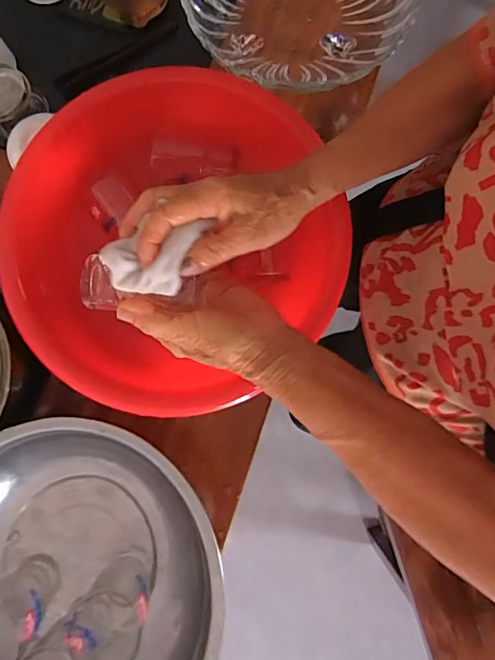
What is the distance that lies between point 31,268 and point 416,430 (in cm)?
33.5

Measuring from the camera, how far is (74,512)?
0.502 metres

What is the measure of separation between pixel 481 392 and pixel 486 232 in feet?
0.340

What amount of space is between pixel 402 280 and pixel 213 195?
182 millimetres

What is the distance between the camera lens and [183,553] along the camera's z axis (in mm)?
487

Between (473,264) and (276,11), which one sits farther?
(276,11)

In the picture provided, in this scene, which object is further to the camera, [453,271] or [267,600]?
[267,600]

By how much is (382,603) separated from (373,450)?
1098 millimetres

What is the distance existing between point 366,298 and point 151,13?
1.329ft

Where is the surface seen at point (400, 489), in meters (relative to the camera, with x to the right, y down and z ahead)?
(0.091, 0.088, 0.322)

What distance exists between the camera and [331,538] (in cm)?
125.4

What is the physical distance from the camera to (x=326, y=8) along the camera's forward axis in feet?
1.544

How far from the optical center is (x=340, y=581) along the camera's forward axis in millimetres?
1268

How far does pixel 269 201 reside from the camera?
32.0cm

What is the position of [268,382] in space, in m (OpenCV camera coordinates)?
(0.013, 0.030, 0.343)

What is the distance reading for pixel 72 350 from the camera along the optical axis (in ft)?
1.351

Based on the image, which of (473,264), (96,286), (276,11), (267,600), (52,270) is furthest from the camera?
(267,600)

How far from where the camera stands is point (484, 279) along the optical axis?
32.0 centimetres

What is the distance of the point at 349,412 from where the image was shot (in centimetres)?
33.5

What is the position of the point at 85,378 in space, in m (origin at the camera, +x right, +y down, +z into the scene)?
(-0.135, 0.034, 0.405)

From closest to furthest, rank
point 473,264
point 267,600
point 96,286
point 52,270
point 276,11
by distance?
point 473,264 < point 96,286 < point 52,270 < point 276,11 < point 267,600

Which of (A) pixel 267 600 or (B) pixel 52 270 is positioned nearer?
(B) pixel 52 270

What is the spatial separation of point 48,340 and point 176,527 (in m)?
0.212
